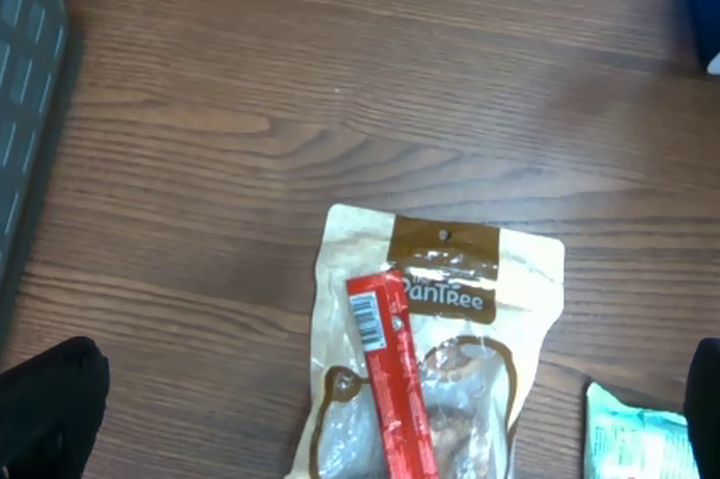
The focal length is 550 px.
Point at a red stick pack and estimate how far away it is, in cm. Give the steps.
Pixel: (377, 291)
Opposite edges: (372, 382), (419, 373)
Size in pixels = √((419 − 372)² + (382 − 373)²) = 48 px
Real size ≈ 2.7 cm
Depth = focal length × real size / size in pixels = 550 × 2.7 / 48 = 30.9 cm
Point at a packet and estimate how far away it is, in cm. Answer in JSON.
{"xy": [483, 272], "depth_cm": 34.2}
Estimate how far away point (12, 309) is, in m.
0.350
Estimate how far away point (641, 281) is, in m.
0.361
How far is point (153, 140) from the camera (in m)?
0.372
